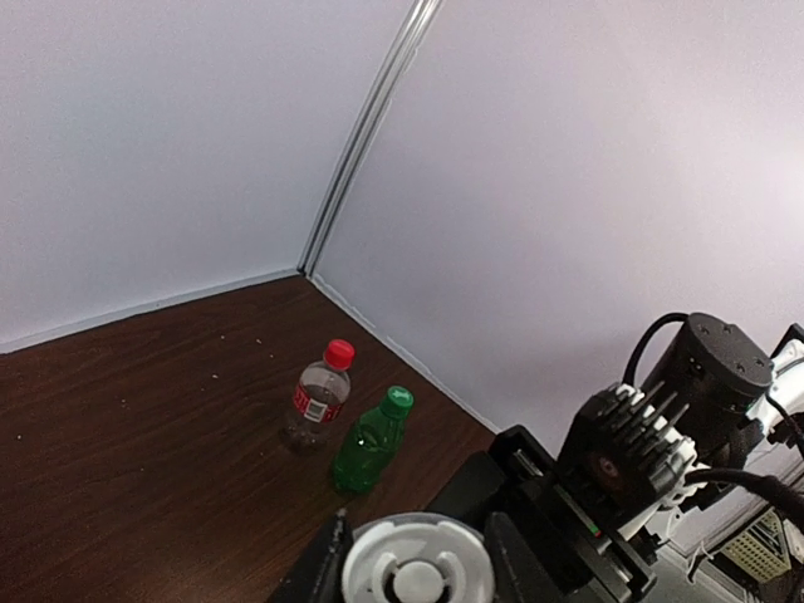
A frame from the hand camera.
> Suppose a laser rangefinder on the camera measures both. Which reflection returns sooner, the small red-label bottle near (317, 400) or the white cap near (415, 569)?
The white cap
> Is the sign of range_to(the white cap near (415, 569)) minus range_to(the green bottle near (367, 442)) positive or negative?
Negative
